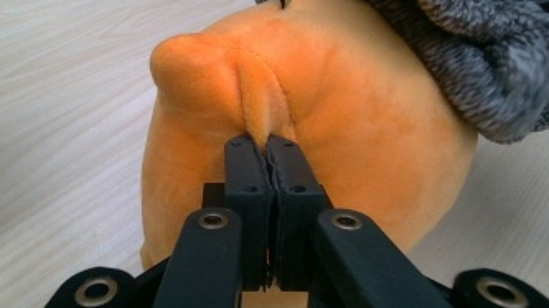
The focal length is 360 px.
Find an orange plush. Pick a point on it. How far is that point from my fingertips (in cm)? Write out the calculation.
Where the fingertips would meet: at (259, 171), depth ≈ 11.4 cm
Orange plush: at (305, 73), depth ≈ 11.3 cm
Forward = object depth - fingertip depth = 11.3 - 11.4 = -0.1 cm
Right of the fingertips ≈ 1.5 cm
Down from the fingertips ≈ -3.1 cm
Total distance = √(forward² + right² + down²) = √((-0.1)² + 1.5² + (-3.1)²) = 3.4 cm
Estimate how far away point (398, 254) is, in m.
0.062
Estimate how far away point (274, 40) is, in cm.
11.9
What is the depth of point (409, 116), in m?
0.117
